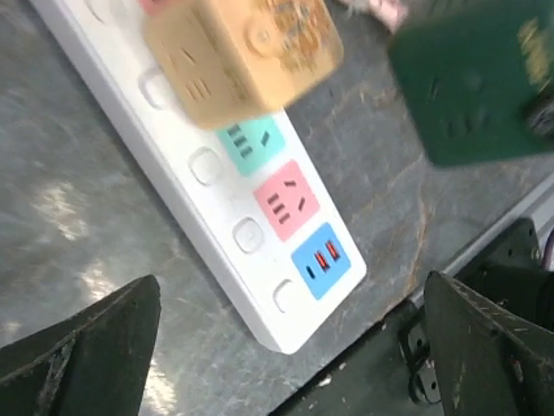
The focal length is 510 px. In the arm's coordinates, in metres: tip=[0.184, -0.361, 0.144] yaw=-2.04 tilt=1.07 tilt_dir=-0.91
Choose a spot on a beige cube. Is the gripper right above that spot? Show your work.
Beige cube: at (247, 41)
Spot straight below the gripper: (128, 270)
Error right in the image ≈ 0.012 m
Error up in the image ≈ 0.090 m
Image right, in the arm's axes = (cos(yaw), sin(yaw)) = (cos(-2.04), sin(-2.04)) = (-0.452, -0.892)
Image up, in the arm's axes = (-sin(yaw), cos(yaw)) = (0.892, -0.452)
Move = error right × image right + error up × image up = 0.012 × (-0.452, -0.892) + 0.090 × (0.892, -0.452) = (0.075, -0.051) m
New position = tip + move = (0.184, -0.361) + (0.075, -0.051) = (0.259, -0.412) m
Length of the move = √(0.075² + (-0.051)²) = 0.091 m
Lined up (within 0.02 m)? 0.091 ≥ 0.02, so no
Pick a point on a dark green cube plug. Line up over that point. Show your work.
Dark green cube plug: at (502, 41)
Spot straight below the gripper: (128, 270)
Error right in the image ≈ 0.052 m
Error up in the image ≈ 0.075 m
Image right, in the arm's axes = (cos(yaw), sin(yaw)) = (cos(-2.04), sin(-2.04)) = (-0.452, -0.892)
Image up, in the arm's axes = (-sin(yaw), cos(yaw)) = (0.892, -0.452)
Move = error right × image right + error up × image up = 0.052 × (-0.452, -0.892) + 0.075 × (0.892, -0.452) = (0.043, -0.080) m
New position = tip + move = (0.184, -0.361) + (0.043, -0.080) = (0.227, -0.441) m
Length of the move = √(0.043² + (-0.080)²) = 0.091 m
Already lined up (within 0.02 m)? 0.091 ≥ 0.02, so no
